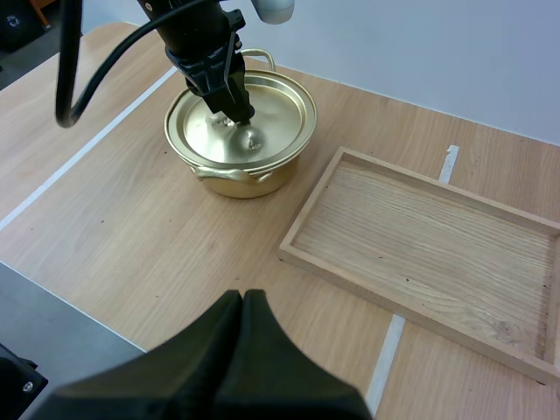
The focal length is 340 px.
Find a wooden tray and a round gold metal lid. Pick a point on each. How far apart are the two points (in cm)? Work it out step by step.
Wooden tray: at (465, 264), depth ~ 34.5 cm
Round gold metal lid: at (205, 137), depth ~ 36.6 cm
Offset in the image plane ~ 30.1 cm
Depth offset = 36.6 - 34.5 = 2.1 cm
Distance = sqrt(offset in the image plane**2 + depth offset**2) = sqrt(30.1**2 + 2.1**2) = 30.2 cm
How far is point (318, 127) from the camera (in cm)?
47.3
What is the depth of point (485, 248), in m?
0.35
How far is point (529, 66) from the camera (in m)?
0.39
